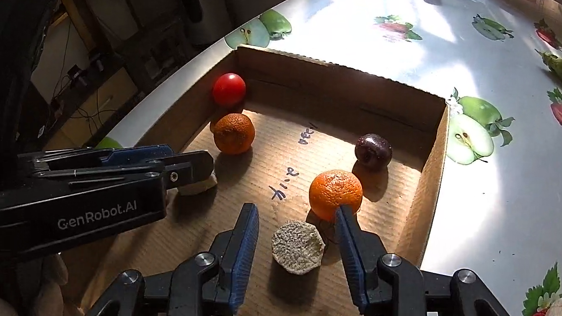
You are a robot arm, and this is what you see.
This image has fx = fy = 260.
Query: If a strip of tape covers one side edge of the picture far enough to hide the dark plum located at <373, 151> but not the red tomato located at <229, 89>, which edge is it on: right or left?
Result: Right.
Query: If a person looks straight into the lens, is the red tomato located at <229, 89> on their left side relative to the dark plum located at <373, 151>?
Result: No.
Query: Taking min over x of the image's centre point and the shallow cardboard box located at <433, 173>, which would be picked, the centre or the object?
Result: The centre.
